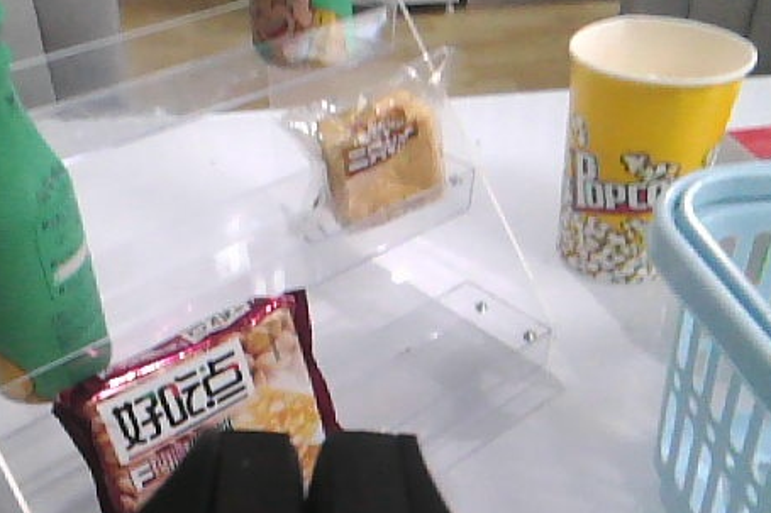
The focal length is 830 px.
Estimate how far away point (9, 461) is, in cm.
53.5
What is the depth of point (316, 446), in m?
0.476
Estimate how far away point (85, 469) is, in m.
0.526
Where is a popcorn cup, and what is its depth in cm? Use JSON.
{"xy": [656, 80], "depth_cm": 53.2}
